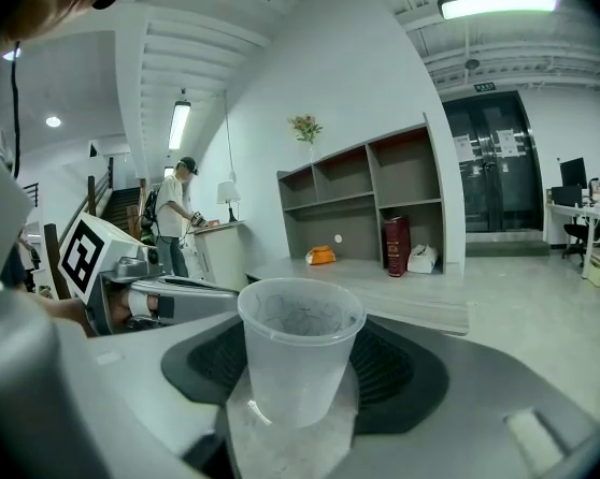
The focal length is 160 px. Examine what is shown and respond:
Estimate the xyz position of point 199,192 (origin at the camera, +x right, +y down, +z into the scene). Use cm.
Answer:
(-213.8, -98.9, 307.2)

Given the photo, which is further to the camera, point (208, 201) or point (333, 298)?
point (208, 201)

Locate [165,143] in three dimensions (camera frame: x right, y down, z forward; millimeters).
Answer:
(-2603, -1842, 2320)

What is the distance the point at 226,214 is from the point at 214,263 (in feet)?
3.473

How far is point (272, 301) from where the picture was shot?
0.319 ft

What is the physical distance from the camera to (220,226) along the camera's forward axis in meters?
1.329

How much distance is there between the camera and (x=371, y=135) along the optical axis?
26.78 inches

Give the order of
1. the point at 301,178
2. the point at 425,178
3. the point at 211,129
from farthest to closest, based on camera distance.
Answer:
1. the point at 211,129
2. the point at 301,178
3. the point at 425,178

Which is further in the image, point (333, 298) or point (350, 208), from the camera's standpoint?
point (350, 208)

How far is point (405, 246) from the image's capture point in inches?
23.50

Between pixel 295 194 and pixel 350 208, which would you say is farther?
pixel 295 194

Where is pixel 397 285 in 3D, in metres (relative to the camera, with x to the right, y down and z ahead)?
(0.342, 0.162, 0.510)

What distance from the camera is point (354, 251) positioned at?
2.948ft

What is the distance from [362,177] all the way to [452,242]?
1.694 feet

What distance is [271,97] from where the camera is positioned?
42.74 inches

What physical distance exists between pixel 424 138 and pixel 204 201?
336.3 cm

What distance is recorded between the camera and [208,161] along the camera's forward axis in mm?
2368

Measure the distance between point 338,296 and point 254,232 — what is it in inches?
65.88

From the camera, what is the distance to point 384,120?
61.4cm

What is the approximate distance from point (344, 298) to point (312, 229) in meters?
0.995

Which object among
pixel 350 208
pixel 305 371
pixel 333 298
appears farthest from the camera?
pixel 350 208

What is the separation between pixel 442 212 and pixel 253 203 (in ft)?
4.980

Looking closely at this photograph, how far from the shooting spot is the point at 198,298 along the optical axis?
0.402ft
